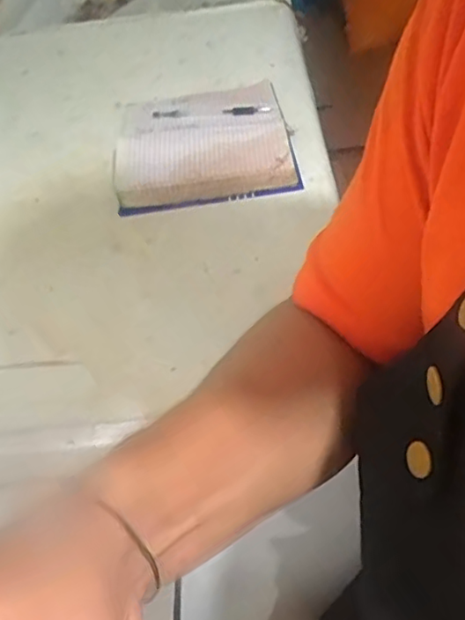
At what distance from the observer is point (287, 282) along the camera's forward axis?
1.894 ft

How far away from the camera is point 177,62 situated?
1.04 m

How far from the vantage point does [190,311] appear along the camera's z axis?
0.58 m

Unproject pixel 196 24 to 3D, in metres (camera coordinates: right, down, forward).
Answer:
(-0.063, -0.513, 1.101)

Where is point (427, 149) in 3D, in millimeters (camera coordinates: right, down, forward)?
(83, -68, 253)

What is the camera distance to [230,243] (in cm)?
64.5

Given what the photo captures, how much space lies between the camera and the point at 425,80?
0.817 ft

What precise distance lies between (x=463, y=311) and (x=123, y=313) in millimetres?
416

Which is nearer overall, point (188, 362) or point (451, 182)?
point (451, 182)

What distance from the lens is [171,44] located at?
42.38 inches

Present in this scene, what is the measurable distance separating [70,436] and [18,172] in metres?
0.48

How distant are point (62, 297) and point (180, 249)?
131 millimetres

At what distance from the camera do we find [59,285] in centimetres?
63.3

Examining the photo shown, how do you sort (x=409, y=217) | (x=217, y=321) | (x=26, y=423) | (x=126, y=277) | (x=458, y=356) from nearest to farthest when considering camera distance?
1. (x=458, y=356)
2. (x=409, y=217)
3. (x=26, y=423)
4. (x=217, y=321)
5. (x=126, y=277)

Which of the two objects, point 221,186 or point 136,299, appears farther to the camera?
point 221,186

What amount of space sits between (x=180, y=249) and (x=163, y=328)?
4.63 inches

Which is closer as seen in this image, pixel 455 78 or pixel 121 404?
pixel 455 78

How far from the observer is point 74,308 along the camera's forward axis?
608mm

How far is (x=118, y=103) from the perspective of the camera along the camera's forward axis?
35.30 inches

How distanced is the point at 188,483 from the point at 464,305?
0.13 metres

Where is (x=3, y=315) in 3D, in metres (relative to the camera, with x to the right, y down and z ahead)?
(-0.223, 0.006, 0.610)

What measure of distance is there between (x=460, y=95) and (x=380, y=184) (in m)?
0.07

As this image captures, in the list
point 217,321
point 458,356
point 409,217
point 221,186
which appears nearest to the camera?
point 458,356
